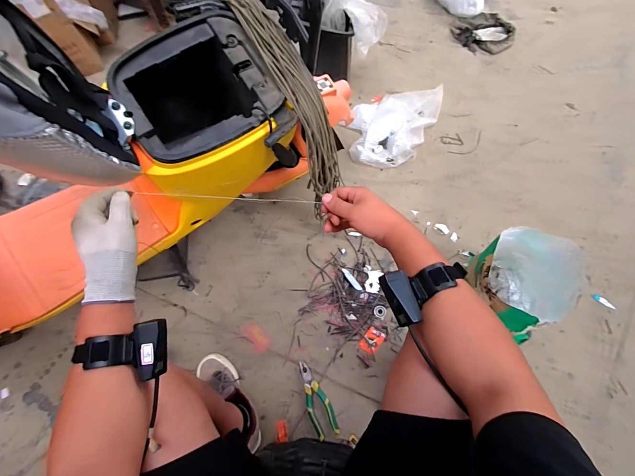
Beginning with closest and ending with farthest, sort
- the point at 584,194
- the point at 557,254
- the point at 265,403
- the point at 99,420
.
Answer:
the point at 99,420 < the point at 557,254 < the point at 265,403 < the point at 584,194

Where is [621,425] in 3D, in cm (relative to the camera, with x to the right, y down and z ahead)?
(74.7, 46.1, 77.4)

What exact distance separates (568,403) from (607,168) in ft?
2.767

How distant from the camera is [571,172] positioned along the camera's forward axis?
3.782 ft

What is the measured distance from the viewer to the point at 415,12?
68.16 inches

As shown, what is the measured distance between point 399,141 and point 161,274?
980 mm

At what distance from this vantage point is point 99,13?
1.449 m

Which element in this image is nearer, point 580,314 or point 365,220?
point 365,220

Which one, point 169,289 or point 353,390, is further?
point 169,289

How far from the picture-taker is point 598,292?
0.943 meters

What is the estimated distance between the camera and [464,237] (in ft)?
3.430

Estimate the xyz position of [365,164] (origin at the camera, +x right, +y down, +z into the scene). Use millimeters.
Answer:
(184, -285, 1221)

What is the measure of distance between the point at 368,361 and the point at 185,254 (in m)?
0.675

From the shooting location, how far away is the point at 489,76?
4.618 ft

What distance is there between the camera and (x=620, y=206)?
107.0 cm

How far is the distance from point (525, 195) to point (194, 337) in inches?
47.83

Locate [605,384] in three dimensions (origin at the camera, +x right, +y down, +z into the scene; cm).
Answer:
(75.7, 38.4, 82.8)

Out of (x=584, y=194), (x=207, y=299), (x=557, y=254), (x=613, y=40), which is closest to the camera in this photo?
(x=557, y=254)

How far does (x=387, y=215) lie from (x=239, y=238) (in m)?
0.730

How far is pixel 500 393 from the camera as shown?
0.326 metres

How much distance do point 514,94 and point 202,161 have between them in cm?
138.4

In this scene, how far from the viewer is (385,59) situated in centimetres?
144.1
